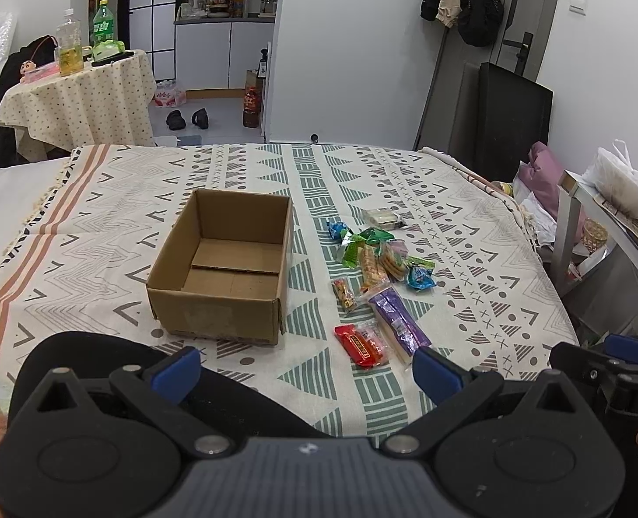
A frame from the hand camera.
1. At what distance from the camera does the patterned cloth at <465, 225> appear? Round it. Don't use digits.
twenty-seven inches
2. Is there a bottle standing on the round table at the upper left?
Yes, there is.
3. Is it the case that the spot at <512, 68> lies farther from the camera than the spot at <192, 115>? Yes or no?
no
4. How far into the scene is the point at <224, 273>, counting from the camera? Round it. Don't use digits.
nineteen inches
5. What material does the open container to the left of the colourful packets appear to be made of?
It appears to be made of brown cardboard.
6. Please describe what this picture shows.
The picture shows a room in which an open, empty box and a small pile of packaged items rest on a patterned cloth, with a black gripper in the foreground and a covered table, a door and cabinets in the background.
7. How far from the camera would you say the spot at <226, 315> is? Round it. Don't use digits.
fourteen inches
